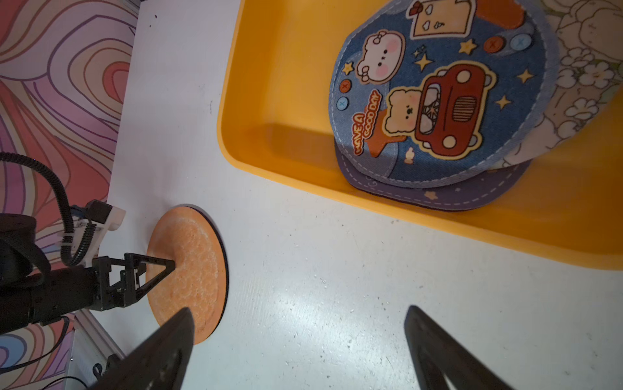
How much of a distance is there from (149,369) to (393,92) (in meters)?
0.245

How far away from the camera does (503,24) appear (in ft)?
0.584

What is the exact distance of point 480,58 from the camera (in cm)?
18.3

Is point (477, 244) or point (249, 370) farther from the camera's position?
point (249, 370)

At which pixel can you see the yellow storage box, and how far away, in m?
(270, 111), 0.302 m

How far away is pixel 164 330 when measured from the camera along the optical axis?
0.256ft

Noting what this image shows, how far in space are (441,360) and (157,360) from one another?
0.093 meters

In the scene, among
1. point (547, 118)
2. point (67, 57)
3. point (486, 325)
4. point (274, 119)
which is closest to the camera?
point (547, 118)

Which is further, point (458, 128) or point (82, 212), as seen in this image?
point (82, 212)

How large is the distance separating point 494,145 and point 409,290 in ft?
0.470

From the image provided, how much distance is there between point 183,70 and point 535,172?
52.5cm

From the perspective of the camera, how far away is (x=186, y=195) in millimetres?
389

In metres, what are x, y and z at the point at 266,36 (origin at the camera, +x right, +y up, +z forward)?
(-0.049, 0.190, 0.282)

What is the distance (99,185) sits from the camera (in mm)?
550

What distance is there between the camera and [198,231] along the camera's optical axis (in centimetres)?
36.3

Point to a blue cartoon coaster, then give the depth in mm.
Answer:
[438, 94], 195 mm

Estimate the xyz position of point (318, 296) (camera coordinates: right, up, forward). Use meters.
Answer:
(0.018, -0.115, 0.263)

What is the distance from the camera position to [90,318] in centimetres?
52.3

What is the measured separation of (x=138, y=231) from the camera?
1.483 ft
